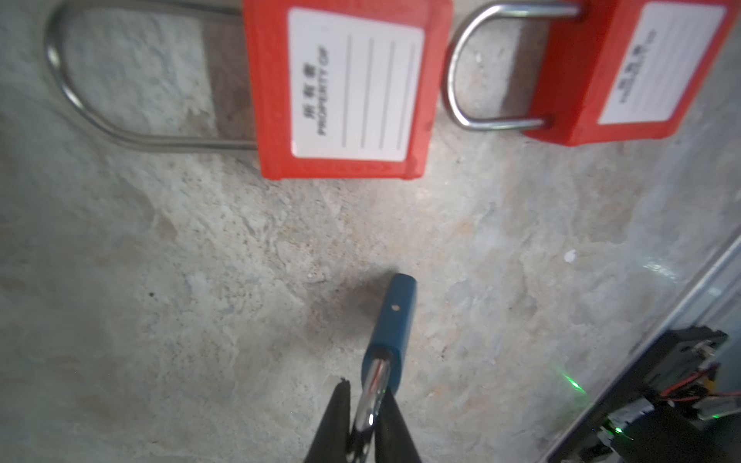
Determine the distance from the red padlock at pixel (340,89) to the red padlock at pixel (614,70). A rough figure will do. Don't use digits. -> Eight centimetres
